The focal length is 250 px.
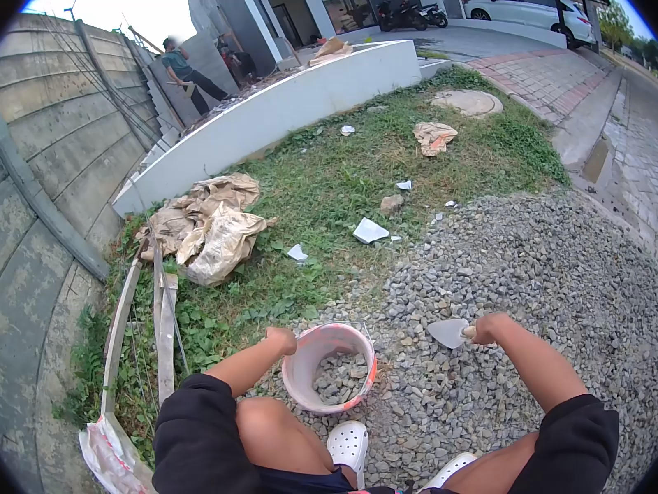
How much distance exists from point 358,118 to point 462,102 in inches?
33.26

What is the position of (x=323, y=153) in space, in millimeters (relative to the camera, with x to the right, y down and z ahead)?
(-37, -623, 1602)

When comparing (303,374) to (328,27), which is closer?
(303,374)

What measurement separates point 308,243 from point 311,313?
0.364 metres

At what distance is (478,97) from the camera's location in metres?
1.514

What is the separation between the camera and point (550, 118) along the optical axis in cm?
126.7

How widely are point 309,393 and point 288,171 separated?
52.77 inches

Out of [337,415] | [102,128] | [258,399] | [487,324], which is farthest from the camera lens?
[102,128]

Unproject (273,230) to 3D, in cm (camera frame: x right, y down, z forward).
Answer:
(-26.1, -7.8, 117.8)

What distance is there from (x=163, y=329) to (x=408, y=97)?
90.20 inches

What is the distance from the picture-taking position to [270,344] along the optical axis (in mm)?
479

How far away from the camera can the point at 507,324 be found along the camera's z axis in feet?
1.160

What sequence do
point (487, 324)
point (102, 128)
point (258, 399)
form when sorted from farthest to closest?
point (102, 128) → point (487, 324) → point (258, 399)

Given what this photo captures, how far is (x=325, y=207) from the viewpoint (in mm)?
1258

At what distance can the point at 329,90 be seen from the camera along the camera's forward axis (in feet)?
5.622

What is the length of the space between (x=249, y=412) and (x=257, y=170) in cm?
170.5

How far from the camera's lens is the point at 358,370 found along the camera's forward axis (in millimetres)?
586

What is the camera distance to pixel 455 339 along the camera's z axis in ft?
1.981

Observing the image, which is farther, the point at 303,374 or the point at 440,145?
the point at 440,145

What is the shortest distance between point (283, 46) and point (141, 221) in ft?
15.381

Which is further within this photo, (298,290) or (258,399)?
(298,290)

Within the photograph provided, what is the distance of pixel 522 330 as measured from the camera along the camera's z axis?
1.034ft

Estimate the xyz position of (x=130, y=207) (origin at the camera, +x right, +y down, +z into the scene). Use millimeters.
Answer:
(-1483, -297, 1444)
